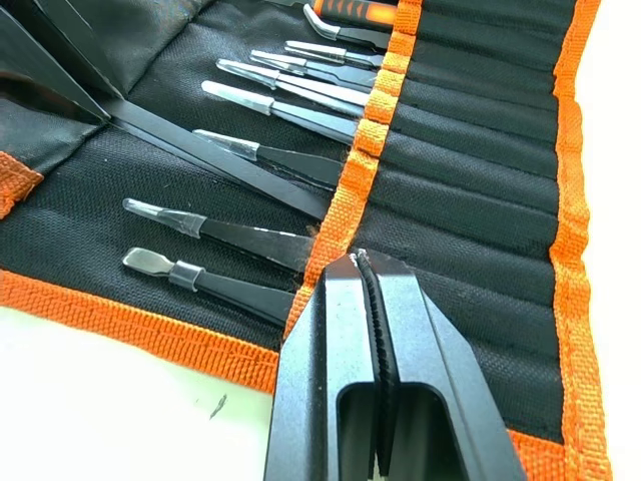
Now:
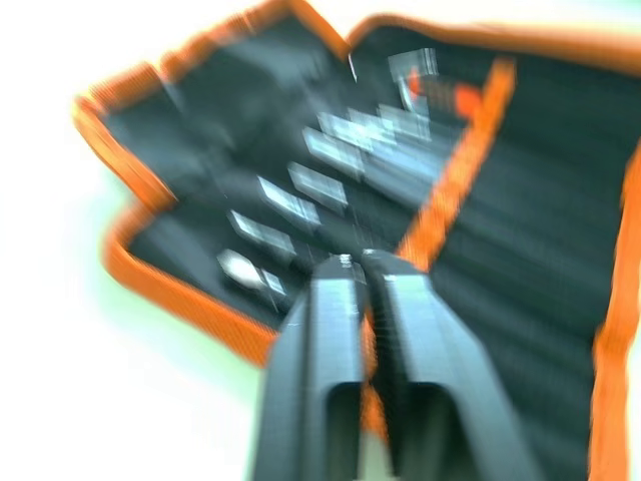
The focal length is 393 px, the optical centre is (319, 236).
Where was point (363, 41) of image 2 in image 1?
out of view
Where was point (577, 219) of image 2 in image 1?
[536, 137]
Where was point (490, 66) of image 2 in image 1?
out of view
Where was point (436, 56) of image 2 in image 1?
out of view
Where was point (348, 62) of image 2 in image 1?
out of view
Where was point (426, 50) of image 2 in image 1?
out of view
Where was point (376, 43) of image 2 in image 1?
out of view
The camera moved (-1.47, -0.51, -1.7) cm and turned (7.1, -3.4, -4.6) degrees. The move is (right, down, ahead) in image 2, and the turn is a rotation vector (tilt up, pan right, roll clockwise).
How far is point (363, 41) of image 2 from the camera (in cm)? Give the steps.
Same point in image 1: out of view, so can't triangulate
Estimated depth ≈ 22.4 cm
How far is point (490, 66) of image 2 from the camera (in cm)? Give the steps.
Same point in image 1: out of view, so can't triangulate
Estimated depth ≈ 20.7 cm
